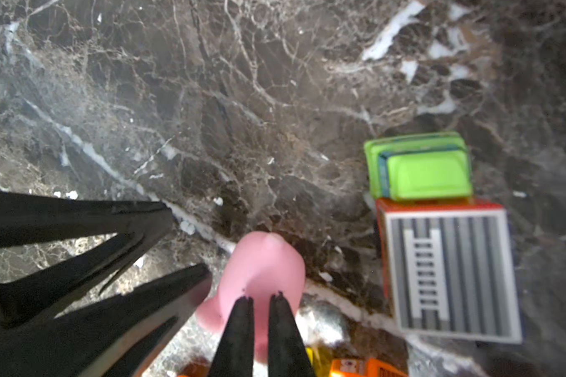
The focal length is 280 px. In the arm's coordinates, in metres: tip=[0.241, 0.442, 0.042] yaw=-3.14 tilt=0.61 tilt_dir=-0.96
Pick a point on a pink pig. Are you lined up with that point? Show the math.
Pink pig: at (264, 269)
Going straight down, the gripper lands at: (258, 306)
Gap right in the image ≈ 0.001 m
Gap up in the image ≈ 0.010 m
Image right, in the arm's axes = (cos(yaw), sin(yaw)) = (cos(-3.14), sin(-3.14)) = (-1.000, -0.002)
Image up, in the arm's axes = (-sin(yaw), cos(yaw)) = (0.002, -1.000)
Move = gap right × image right + gap up × image up = 0.001 × (-1.000, -0.002) + 0.010 × (0.002, -1.000) = (-0.001, -0.010) m
Target = tip + move = (0.241, 0.442) + (-0.001, -0.010) = (0.240, 0.432) m
Length of the move = √((-0.001)² + (-0.010)²) = 0.010 m
Lined up (within 0.02 m)? 0.010 < 0.02, so yes
